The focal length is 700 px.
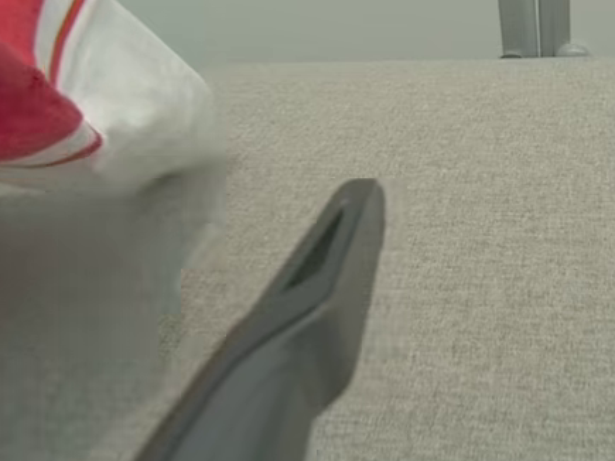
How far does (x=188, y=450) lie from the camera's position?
0.233 ft

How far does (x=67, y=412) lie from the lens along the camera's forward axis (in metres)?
0.244

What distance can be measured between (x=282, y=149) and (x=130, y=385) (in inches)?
5.21

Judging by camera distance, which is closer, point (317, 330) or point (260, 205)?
point (317, 330)

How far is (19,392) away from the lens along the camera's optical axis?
257 mm

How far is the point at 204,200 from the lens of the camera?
1.039 feet

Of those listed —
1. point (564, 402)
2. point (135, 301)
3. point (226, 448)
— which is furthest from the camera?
point (135, 301)

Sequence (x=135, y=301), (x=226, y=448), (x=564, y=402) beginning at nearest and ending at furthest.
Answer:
(x=226, y=448), (x=564, y=402), (x=135, y=301)

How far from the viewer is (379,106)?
0.359 m

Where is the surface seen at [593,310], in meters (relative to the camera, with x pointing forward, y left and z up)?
(0.216, -0.091, -0.027)

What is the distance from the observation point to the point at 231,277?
0.273m

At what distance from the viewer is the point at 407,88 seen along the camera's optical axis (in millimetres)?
374

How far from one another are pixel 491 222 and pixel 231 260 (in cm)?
9.8

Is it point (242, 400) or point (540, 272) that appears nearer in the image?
point (242, 400)

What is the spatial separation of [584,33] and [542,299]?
0.488 m

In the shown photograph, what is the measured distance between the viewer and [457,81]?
1.210 feet

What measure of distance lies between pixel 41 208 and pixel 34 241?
0.082 feet

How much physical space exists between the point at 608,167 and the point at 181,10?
58.6cm

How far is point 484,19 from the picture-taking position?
0.647m

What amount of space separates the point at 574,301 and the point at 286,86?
0.774ft

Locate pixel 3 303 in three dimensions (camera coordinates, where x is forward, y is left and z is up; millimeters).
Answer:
(294, 107, -25)

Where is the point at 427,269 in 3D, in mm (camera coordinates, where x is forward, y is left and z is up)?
(251, -42, -14)
